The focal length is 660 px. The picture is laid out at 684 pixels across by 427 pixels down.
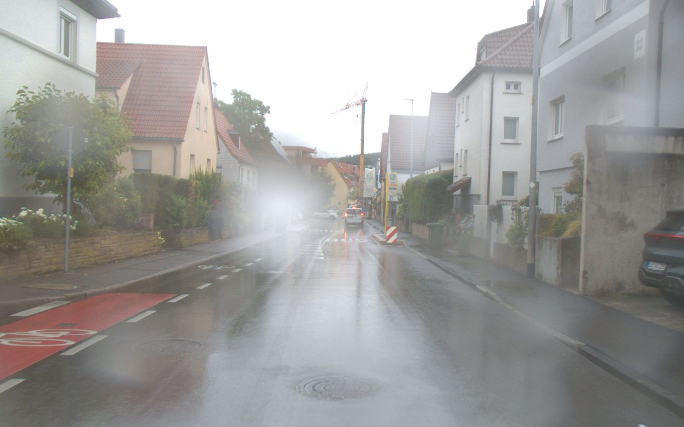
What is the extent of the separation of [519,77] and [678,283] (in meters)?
23.6

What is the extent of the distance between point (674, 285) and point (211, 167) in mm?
32174

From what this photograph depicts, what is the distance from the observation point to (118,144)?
1662cm

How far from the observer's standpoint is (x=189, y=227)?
2724 cm

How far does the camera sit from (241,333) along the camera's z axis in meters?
8.12

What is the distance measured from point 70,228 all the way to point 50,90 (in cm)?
572

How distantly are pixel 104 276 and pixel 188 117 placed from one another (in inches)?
780

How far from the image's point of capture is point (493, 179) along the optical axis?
104 ft

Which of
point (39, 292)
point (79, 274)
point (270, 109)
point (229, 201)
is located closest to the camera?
point (39, 292)

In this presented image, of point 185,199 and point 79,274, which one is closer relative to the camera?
point 79,274

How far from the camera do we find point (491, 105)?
31.6m

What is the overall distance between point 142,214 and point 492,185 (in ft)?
54.5

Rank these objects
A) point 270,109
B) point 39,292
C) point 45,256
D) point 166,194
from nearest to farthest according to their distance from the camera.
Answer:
point 39,292, point 45,256, point 166,194, point 270,109

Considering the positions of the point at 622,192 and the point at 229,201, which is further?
the point at 229,201

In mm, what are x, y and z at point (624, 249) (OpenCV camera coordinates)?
(4667, 562, 10754)

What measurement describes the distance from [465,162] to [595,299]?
84.4 feet

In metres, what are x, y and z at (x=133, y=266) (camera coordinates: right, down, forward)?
(-5.20, 1.26, 16.64)

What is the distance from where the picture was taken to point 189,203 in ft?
84.3

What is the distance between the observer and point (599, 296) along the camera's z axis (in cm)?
1118

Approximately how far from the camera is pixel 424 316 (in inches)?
1227

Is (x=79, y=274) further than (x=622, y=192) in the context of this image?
Yes

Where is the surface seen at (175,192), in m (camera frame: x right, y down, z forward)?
(-6.45, -0.79, 25.87)

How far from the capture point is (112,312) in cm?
959
